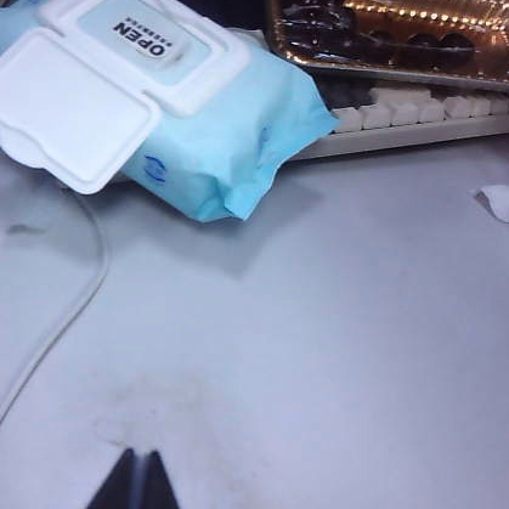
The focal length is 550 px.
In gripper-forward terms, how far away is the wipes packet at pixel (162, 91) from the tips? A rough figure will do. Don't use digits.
Nine inches.

